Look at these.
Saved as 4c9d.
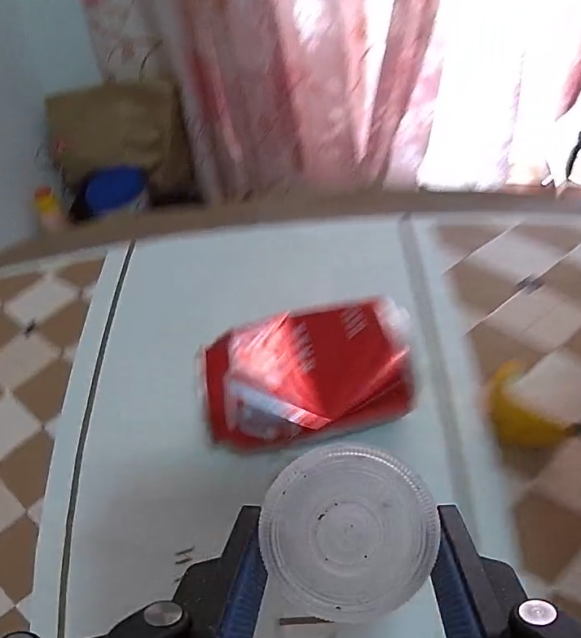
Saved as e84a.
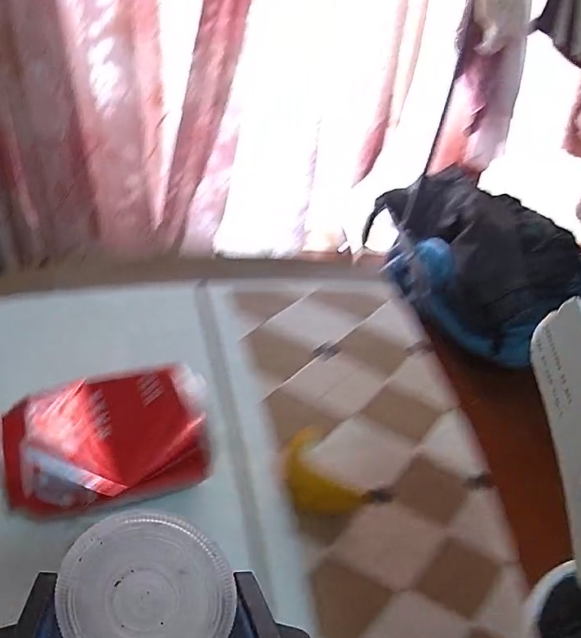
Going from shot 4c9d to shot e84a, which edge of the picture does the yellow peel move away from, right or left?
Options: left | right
right
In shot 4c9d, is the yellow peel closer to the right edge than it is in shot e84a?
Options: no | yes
yes
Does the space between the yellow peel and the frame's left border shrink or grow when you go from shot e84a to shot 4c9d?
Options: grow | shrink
grow
